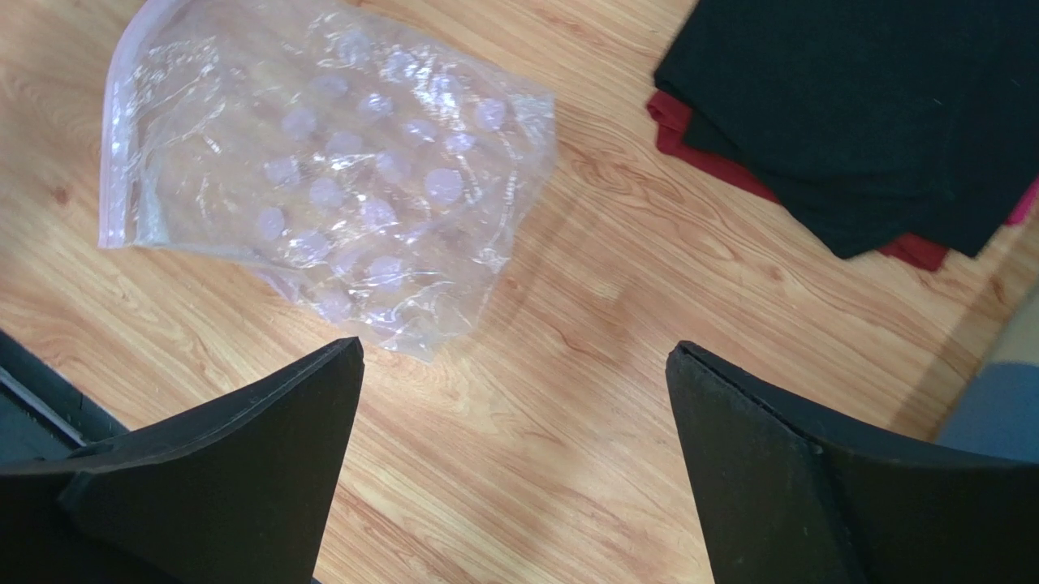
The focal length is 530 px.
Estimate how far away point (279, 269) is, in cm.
39.6
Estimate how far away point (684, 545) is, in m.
0.356
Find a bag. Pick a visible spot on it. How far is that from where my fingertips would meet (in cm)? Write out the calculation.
Where the fingertips would meet: pixel (510, 350), depth ~ 14.9 cm
Bag: pixel (329, 152), depth ~ 39.7 cm
Ahead = object depth - fingertip depth = 39.7 - 14.9 = 24.8 cm
Right of the fingertips ~ -13.8 cm
Down from the fingertips ~ -12.2 cm
Straight-line distance = sqrt(ahead**2 + right**2 + down**2) = sqrt(24.8**2 + (-13.8)**2 + (-12.2)**2) = 30.9 cm
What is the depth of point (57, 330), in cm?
41.3
